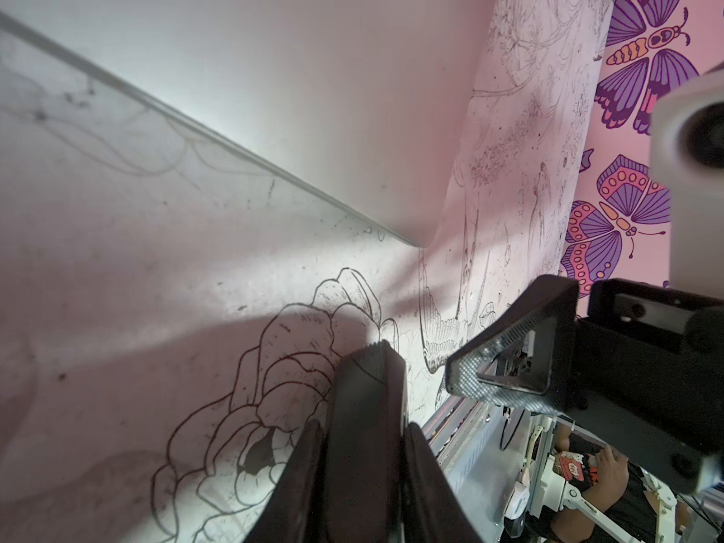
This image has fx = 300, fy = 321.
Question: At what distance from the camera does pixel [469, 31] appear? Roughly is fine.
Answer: 15cm

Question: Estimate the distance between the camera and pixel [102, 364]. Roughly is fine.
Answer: 7cm

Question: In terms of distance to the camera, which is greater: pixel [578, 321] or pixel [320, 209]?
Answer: pixel [578, 321]

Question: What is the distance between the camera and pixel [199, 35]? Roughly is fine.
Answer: 6cm

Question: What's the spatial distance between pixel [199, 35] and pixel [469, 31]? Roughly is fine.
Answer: 14cm

